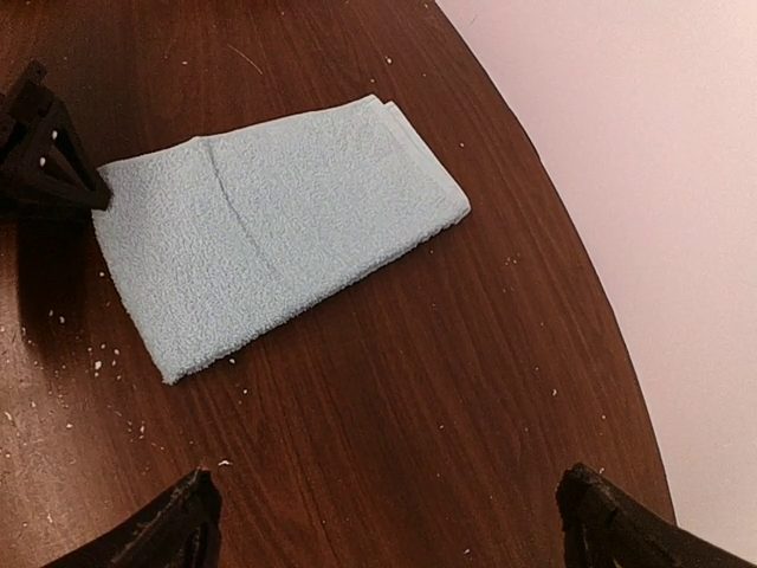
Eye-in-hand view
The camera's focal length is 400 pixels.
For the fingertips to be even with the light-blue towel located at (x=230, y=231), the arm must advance 197 mm.
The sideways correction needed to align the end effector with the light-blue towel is 111 mm to the left.
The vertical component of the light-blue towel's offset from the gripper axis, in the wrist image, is 12 mm up.
